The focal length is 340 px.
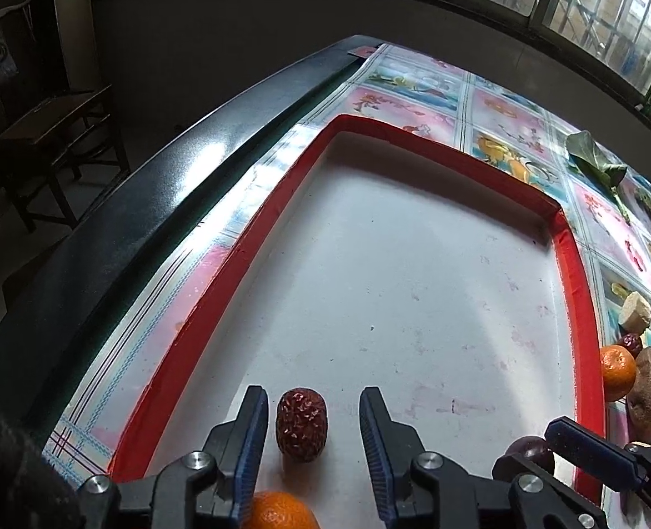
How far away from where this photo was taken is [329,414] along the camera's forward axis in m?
0.134

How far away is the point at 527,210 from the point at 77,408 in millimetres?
327

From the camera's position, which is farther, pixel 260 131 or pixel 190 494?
pixel 260 131

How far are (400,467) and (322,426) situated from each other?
4.8cm

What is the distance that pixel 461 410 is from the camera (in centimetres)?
14.2

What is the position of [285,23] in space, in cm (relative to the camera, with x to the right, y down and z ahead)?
(-13.7, -92.1, 105.9)

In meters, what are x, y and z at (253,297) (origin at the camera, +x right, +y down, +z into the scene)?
(-0.035, 0.016, 0.162)

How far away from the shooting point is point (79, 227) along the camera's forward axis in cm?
17.7

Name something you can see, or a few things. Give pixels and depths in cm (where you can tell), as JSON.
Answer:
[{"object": "red-rimmed white tray", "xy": [577, 288], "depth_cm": 18.3}, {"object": "wooden chair", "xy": [39, 120]}, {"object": "wrinkled red date", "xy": [300, 423], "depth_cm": 11.3}]

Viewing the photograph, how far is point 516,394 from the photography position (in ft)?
0.495

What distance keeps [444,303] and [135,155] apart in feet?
5.492

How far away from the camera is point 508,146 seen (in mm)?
345

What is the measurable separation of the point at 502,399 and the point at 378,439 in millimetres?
100

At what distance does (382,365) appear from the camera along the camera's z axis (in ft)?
0.499

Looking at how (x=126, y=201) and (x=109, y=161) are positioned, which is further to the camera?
(x=109, y=161)

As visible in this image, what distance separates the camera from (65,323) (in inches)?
5.31

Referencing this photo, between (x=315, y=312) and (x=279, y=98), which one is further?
(x=279, y=98)

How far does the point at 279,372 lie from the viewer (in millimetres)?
143
